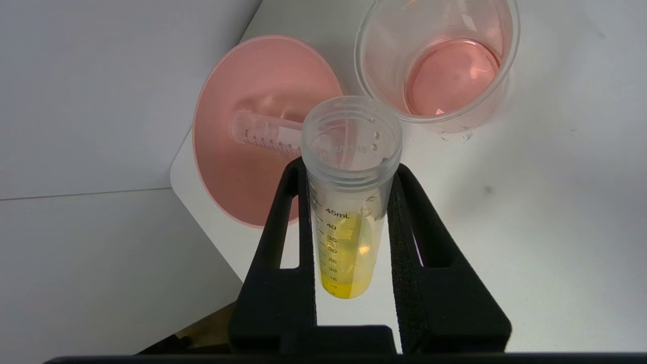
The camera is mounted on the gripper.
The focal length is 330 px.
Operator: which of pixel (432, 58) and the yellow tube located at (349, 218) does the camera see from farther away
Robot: pixel (432, 58)
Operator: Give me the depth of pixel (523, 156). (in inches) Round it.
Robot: about 9 in
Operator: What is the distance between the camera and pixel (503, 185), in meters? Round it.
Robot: about 0.24 m
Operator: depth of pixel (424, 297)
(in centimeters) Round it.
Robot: about 7 cm
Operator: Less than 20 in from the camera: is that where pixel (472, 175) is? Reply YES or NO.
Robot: YES
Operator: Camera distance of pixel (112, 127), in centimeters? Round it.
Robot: about 32 cm
